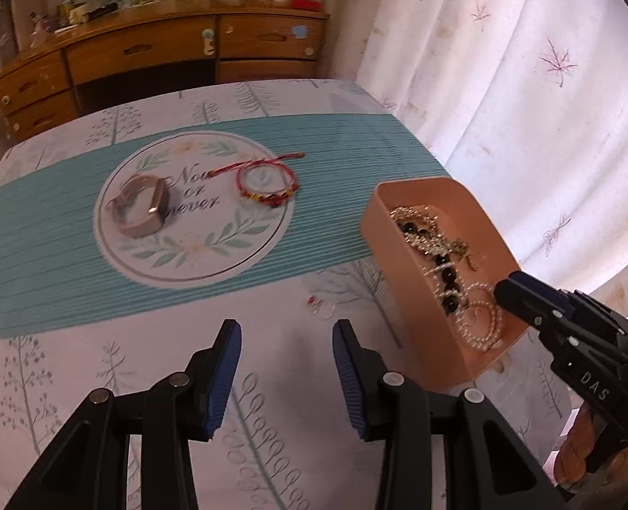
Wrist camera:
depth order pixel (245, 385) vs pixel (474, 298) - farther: pixel (474, 298)
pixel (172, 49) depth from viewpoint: 0.586m
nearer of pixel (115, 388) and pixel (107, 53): pixel (115, 388)
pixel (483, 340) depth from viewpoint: 0.222m
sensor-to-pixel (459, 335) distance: 0.222m
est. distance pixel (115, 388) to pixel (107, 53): 0.913m
